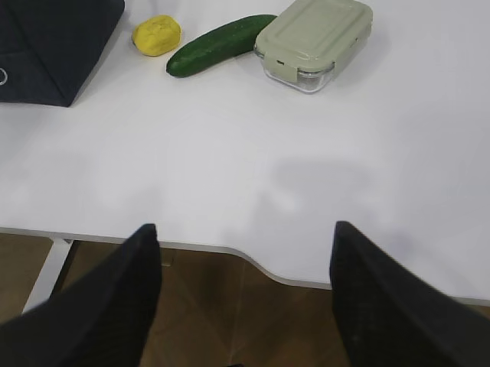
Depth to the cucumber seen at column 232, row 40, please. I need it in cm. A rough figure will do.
49 centimetres

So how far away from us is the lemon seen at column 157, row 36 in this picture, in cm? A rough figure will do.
51 centimetres

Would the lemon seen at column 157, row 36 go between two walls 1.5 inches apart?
No

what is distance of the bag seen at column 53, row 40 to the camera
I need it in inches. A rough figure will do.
18 inches

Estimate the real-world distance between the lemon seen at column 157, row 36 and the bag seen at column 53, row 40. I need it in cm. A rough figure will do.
13 centimetres

